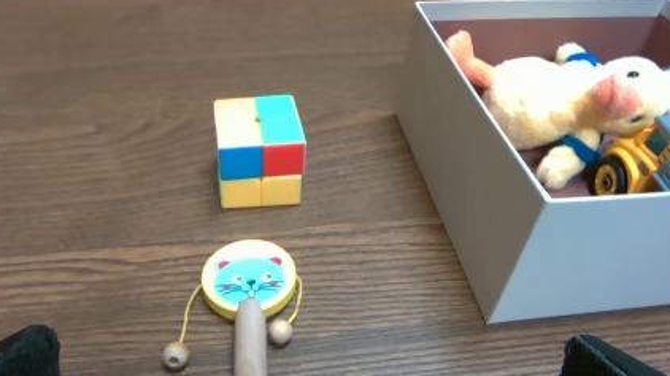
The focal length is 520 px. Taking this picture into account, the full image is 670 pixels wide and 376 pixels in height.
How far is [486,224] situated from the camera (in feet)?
0.86

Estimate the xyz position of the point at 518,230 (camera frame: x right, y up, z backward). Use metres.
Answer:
(0.081, -0.019, -0.232)

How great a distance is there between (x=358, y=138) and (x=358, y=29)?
0.17m

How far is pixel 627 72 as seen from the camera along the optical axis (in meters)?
0.33

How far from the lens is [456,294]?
28.6 cm

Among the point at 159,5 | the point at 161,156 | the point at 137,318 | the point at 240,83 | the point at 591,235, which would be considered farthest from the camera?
the point at 159,5

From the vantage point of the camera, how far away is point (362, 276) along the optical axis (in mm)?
290

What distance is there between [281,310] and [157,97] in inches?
8.58

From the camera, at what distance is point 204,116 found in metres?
0.39

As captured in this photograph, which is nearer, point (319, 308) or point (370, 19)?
point (319, 308)

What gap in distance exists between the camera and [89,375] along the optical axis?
0.773 feet

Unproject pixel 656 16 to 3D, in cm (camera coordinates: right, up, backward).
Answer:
(23.2, 12.4, -37.6)

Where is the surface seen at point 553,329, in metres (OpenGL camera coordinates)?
(0.113, -0.073, -0.274)

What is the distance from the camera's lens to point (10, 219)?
299mm

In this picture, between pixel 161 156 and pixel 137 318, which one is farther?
pixel 161 156

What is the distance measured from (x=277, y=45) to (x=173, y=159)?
177mm

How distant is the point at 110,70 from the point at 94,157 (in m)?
0.12

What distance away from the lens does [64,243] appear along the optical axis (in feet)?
0.95

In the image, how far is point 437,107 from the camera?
1.023ft

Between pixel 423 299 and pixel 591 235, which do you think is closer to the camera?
pixel 591 235

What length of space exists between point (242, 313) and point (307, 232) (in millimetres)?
75

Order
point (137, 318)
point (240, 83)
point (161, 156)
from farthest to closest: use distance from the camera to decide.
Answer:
point (240, 83)
point (161, 156)
point (137, 318)

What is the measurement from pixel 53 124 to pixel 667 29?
448 mm
